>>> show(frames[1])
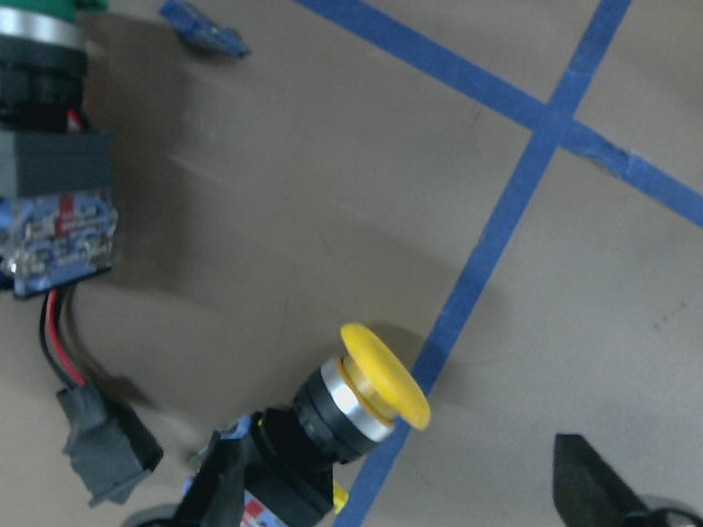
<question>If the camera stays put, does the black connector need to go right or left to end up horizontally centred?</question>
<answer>right</answer>
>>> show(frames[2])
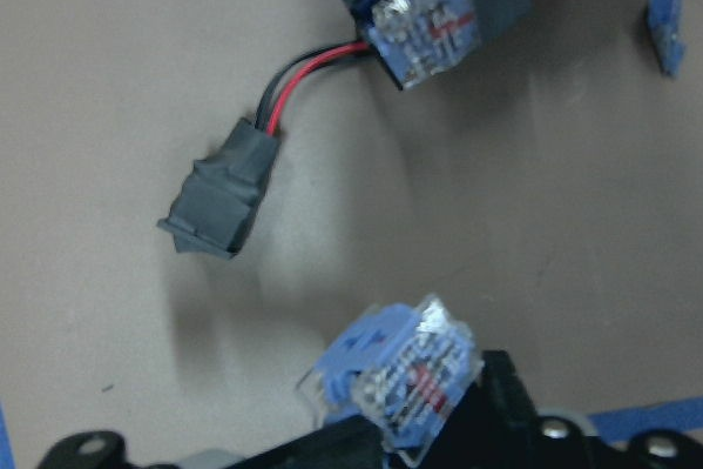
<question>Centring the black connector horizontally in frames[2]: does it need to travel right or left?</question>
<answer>right</answer>
